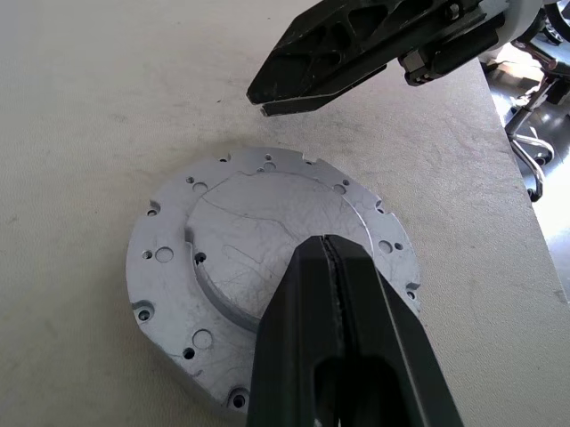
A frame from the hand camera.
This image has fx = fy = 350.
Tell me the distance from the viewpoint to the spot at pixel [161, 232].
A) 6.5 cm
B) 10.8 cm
B
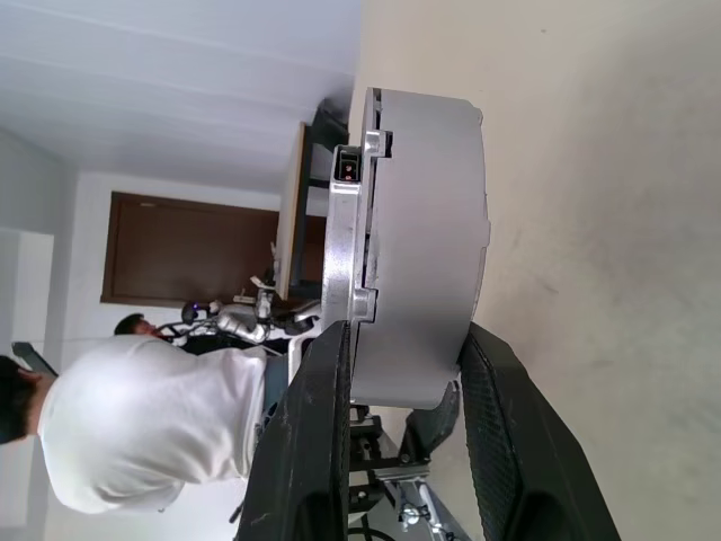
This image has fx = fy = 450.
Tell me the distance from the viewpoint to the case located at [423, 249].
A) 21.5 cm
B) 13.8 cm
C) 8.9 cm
C
